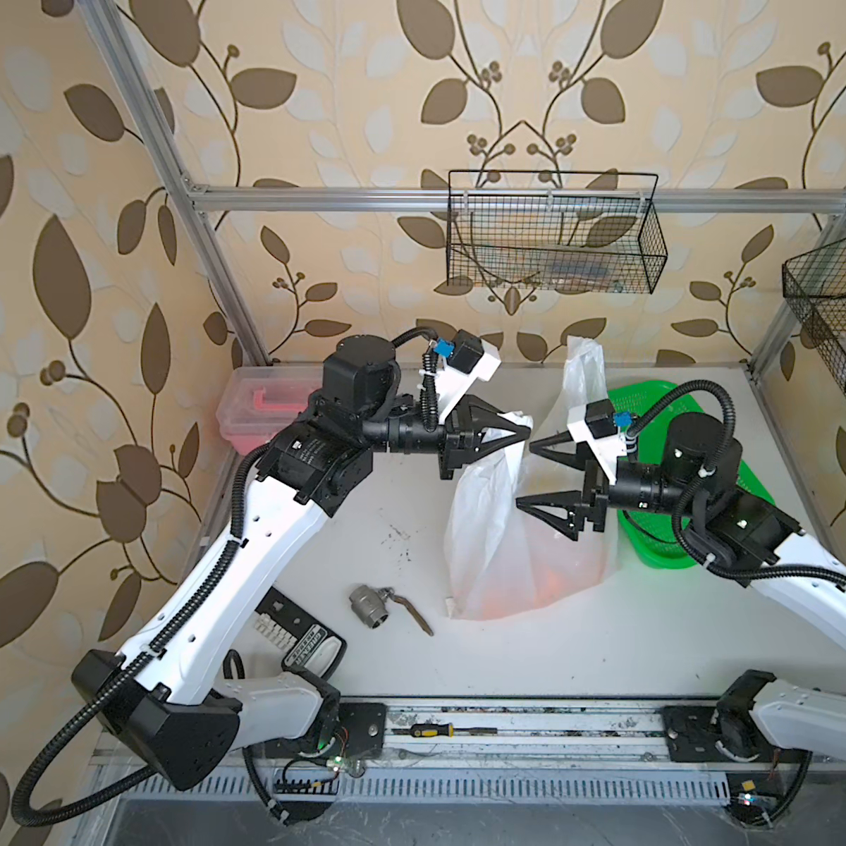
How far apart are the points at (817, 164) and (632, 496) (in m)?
0.755
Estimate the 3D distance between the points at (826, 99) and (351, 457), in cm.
93.6
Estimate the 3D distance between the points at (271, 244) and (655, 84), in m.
0.741
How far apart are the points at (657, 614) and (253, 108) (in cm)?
105.2
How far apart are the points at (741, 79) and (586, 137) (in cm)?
24.1
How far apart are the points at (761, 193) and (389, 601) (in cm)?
97.7
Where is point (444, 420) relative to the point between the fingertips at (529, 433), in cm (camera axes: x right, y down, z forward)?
-9.3, -1.5, -4.2
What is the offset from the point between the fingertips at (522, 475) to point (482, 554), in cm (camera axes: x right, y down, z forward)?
-4.8, 10.9, 5.0
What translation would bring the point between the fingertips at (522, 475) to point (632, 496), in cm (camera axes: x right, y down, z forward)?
11.6, 1.7, -5.7
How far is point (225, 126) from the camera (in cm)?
86.9
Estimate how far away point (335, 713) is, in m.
0.669
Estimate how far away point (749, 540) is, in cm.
50.8
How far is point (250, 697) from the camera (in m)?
0.518
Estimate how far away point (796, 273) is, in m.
0.874
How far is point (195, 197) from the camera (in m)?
0.937
